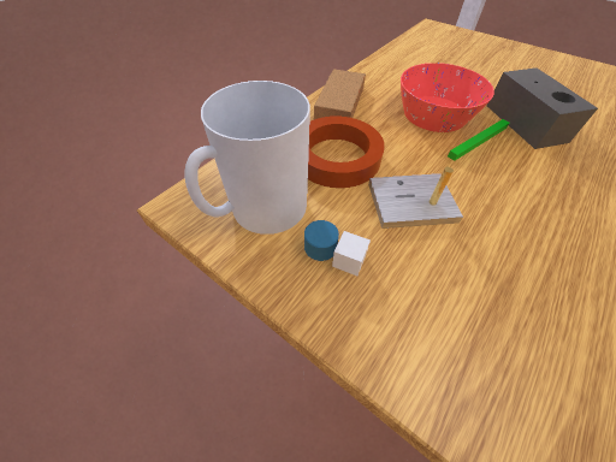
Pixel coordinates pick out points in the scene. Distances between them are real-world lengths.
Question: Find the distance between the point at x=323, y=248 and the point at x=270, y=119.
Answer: About 13.9 centimetres.

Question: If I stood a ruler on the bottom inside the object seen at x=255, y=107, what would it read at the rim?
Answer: About 11.3 centimetres.

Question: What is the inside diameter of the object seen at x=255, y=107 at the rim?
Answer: About 8.5 centimetres.

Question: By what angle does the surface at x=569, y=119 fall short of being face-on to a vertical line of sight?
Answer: About 89°.

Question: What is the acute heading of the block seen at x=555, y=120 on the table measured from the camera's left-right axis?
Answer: About 76°.

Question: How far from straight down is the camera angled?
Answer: About 37°.

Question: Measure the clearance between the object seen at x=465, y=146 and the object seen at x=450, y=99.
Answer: About 2.2 centimetres.

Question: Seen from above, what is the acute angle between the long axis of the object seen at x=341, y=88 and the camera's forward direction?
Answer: About 16°.

